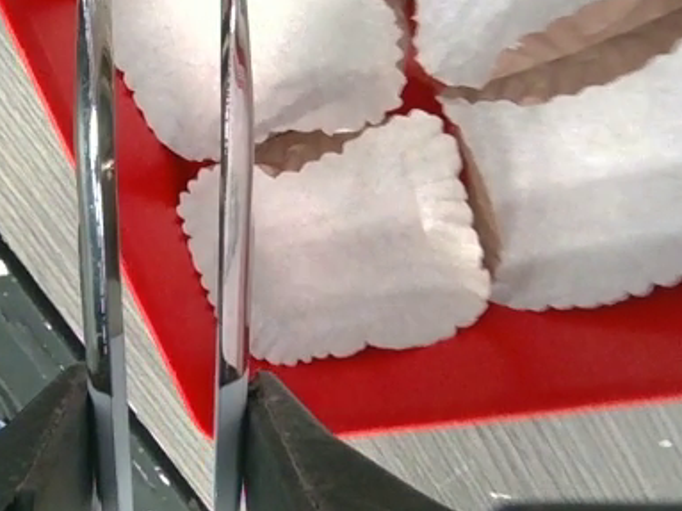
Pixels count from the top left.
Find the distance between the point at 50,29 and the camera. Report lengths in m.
0.180 metres

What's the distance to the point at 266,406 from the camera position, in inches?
4.6 inches

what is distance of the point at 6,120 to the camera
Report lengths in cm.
24.6 centimetres

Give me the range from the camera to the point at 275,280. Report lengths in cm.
23.9 centimetres

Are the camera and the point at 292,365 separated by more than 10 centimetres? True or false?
true

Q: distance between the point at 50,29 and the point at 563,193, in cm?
14.6 centimetres

